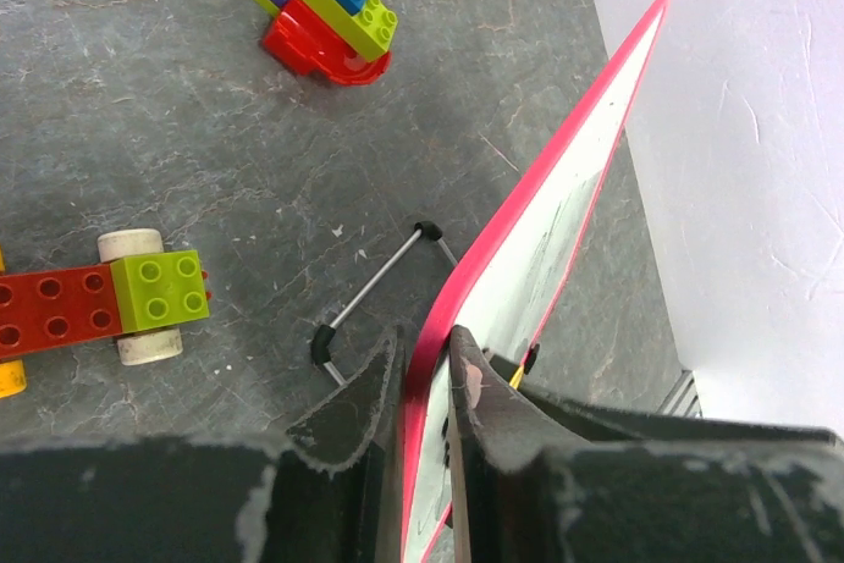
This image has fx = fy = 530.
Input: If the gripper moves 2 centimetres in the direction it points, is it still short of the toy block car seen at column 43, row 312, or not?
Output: yes
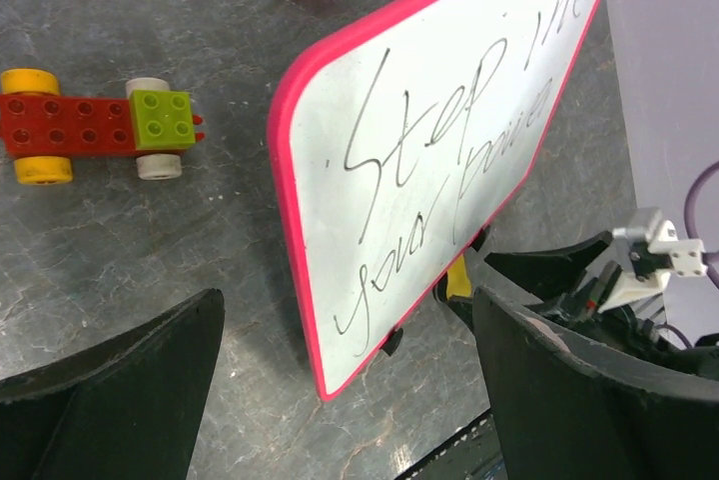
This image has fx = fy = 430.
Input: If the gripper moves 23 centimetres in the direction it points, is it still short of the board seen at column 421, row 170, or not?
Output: no
